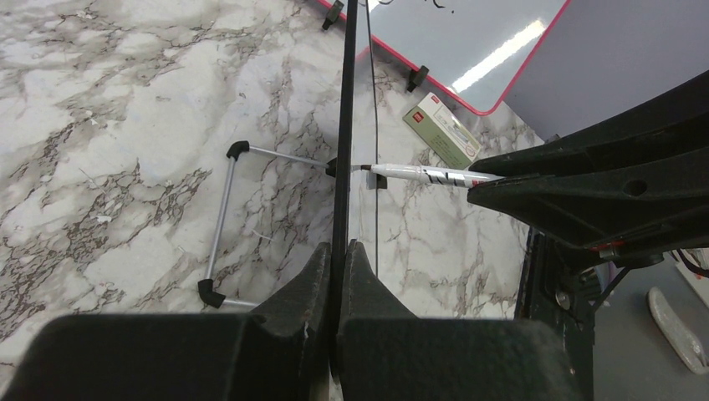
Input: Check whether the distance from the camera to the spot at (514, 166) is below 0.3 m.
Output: yep
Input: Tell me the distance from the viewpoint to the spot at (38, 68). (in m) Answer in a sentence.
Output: The distance between the lens and the spot at (38, 68) is 0.286 m.
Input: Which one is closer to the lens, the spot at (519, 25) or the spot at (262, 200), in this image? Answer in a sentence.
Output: Checking the spot at (519, 25) against the spot at (262, 200), the one with less depth is the spot at (262, 200).
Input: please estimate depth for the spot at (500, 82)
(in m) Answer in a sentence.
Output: Measured from the camera, the spot at (500, 82) is 0.542 m away.
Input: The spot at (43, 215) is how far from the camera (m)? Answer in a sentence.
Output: Measured from the camera, the spot at (43, 215) is 0.246 m away.
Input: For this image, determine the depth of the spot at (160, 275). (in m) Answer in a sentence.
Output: Seen from the camera, the spot at (160, 275) lies at a depth of 0.268 m.
